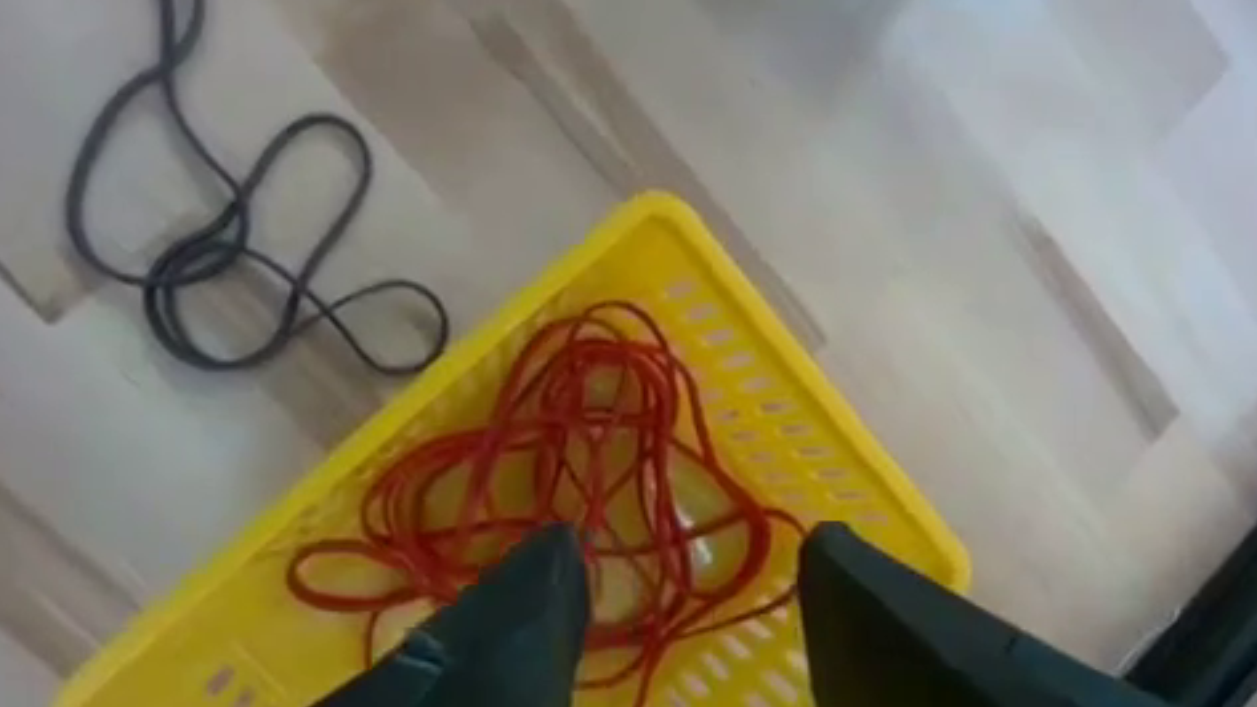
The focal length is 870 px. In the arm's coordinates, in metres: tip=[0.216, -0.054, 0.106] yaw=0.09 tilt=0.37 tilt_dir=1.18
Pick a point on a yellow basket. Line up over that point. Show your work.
Yellow basket: at (229, 655)
Going straight down, the gripper lands at: (591, 478)
Gap right in the image: about -0.085 m
Gap up in the image: about -0.041 m
Image right, in the arm's axes = (cos(yaw), sin(yaw)) = (cos(0.09), sin(0.09)) = (0.996, 0.090)
Image up, in the arm's axes = (-sin(yaw), cos(yaw)) = (-0.090, 0.996)
Move = gap right * image right + gap up * image up = -0.085 * (0.996, 0.090) + (-0.041) * (-0.090, 0.996) = (-0.081, -0.048) m
Target = tip + move = (0.216, -0.054) + (-0.081, -0.048) = (0.135, -0.102) m
Distance to move = sqrt((-0.081)^2 + (-0.048)^2) = 0.094 m
Already lined up (within 0.02 m)? 0.094 >= 0.02, so no
